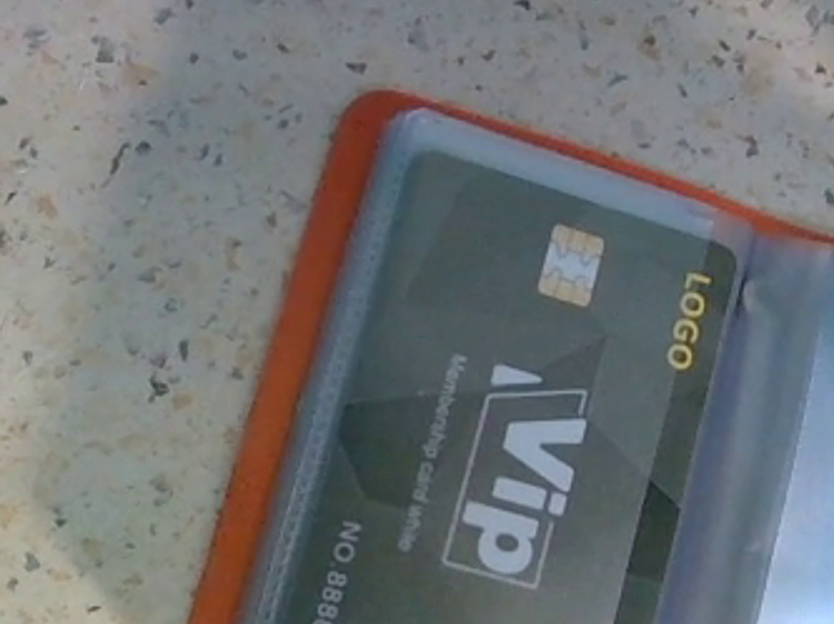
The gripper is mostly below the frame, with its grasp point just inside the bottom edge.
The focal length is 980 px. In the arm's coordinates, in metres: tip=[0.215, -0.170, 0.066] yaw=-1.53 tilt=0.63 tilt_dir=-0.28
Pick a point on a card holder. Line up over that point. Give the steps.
Card holder: pixel (279, 479)
Spot straight below the gripper: (298, 529)
Gap right in the image ~ -0.003 m
Gap up in the image ~ 0.007 m
Image right, in the arm's axes = (cos(yaw), sin(yaw)) = (cos(-1.53), sin(-1.53)) = (0.041, -0.999)
Image up, in the arm's axes = (-sin(yaw), cos(yaw)) = (0.999, 0.041)
Move = gap right * image right + gap up * image up = -0.003 * (0.041, -0.999) + 0.007 * (0.999, 0.041) = (0.007, 0.003) m
New position = tip + move = (0.215, -0.170) + (0.007, 0.003) = (0.222, -0.167) m
Length of the move = sqrt(0.007**2 + 0.003**2) = 0.008 m
Lined up before moving (within 0.02 m)? 0.008 < 0.02, so yes
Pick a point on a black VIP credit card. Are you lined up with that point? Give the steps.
Black VIP credit card: pixel (522, 487)
Spot straight below the gripper: (298, 529)
Gap right in the image ~ 0.032 m
Gap up in the image ~ 0.006 m
Image right, in the arm's axes = (cos(yaw), sin(yaw)) = (cos(-1.53), sin(-1.53)) = (0.041, -0.999)
Image up, in the arm's axes = (-sin(yaw), cos(yaw)) = (0.999, 0.041)
Move = gap right * image right + gap up * image up = 0.032 * (0.041, -0.999) + 0.006 * (0.999, 0.041) = (0.007, -0.032) m
New position = tip + move = (0.215, -0.170) + (0.007, -0.032) = (0.222, -0.202) m
Length of the move = sqrt(0.007**2 + (-0.032)**2) = 0.033 m
Lined up (within 0.02 m)? 0.033 >= 0.02, so no
